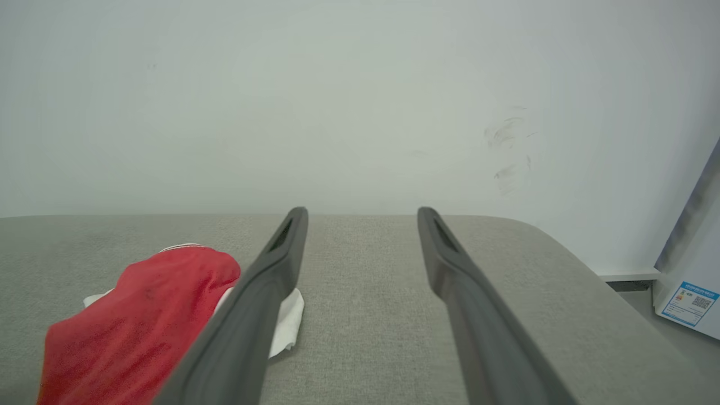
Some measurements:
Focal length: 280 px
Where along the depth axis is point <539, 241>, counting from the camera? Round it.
42 cm.
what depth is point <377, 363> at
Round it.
23 cm.
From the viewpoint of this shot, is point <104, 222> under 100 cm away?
Yes.
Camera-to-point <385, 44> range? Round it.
53 cm.
